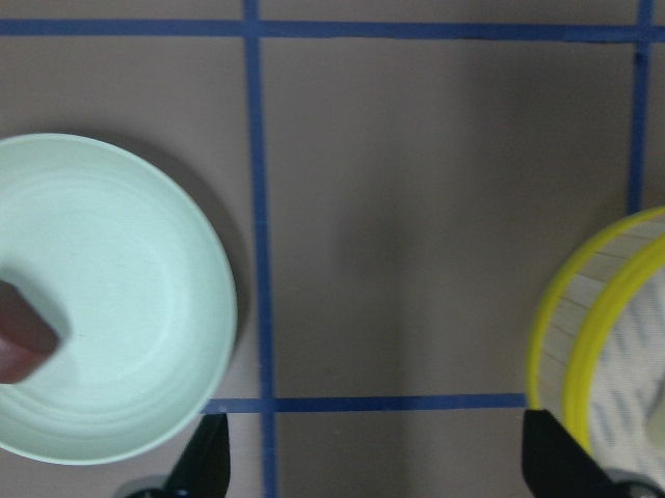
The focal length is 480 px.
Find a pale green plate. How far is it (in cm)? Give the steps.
Position in the image: (109, 249)
Edges: (117, 148), (117, 460)
Size in the image = 460 − 148 = 312 px
Actual size ≈ 19.1 cm
Depth = focal length × actual size ÷ size in the image = 480 × 19.1 ÷ 312 = 29.4 cm
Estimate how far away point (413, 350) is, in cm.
32.1
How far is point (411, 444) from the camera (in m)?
0.329
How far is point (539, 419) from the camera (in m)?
0.138
